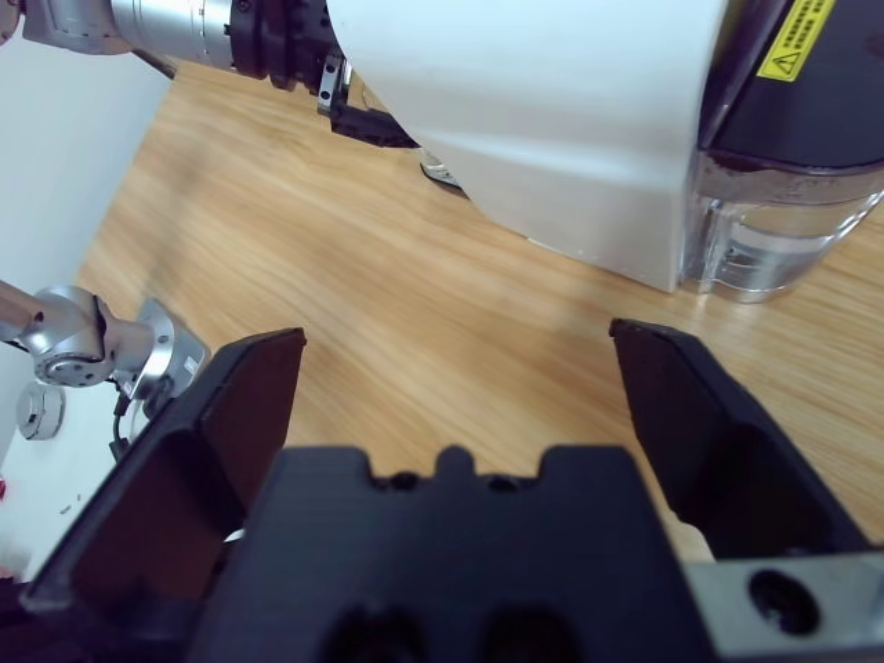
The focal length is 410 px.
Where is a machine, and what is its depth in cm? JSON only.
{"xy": [692, 144], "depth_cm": 15.3}
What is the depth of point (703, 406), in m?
0.08
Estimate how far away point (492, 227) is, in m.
0.38
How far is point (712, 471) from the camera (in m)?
0.08
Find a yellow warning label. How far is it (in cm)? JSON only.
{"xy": [788, 55], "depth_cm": 14.1}
